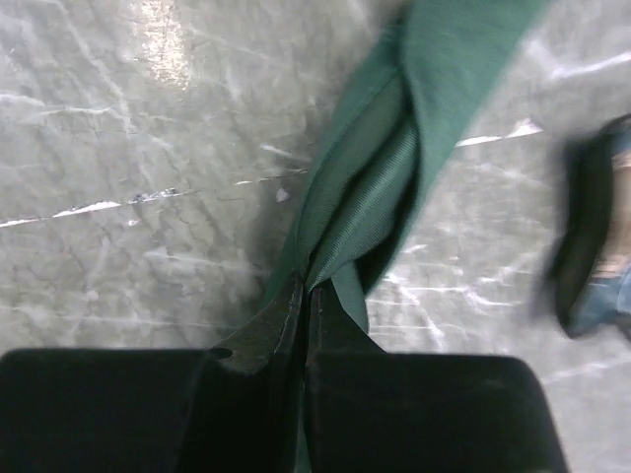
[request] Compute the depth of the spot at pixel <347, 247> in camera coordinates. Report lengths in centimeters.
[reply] about 13.5 cm
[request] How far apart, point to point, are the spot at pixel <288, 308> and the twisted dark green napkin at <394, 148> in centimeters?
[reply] about 7.3 cm
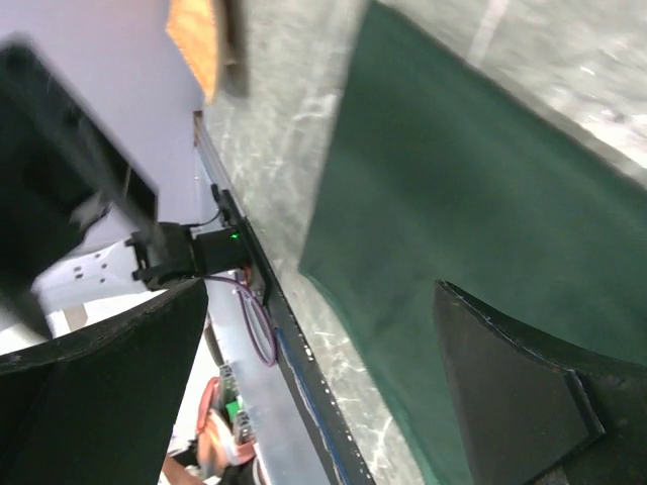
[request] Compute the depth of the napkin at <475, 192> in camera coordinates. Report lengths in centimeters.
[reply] about 19.8 cm
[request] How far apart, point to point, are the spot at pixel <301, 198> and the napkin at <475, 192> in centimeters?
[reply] about 21.9 cm
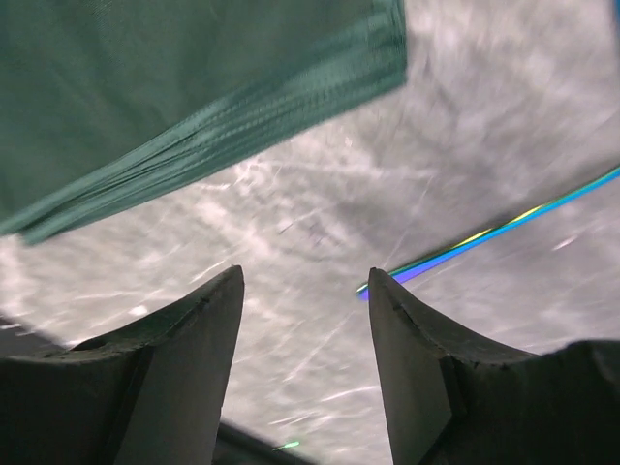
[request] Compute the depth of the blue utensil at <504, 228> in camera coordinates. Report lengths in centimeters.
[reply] about 20.0 cm
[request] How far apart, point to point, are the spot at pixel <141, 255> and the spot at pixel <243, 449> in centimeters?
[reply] about 20.8 cm
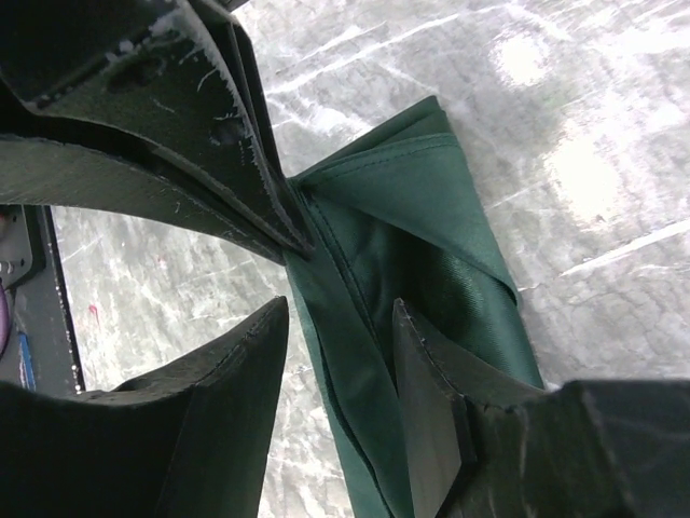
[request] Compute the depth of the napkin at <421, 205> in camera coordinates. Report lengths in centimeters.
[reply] about 17.0 cm
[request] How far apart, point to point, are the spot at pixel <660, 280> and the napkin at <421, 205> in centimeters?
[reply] about 8.9 cm
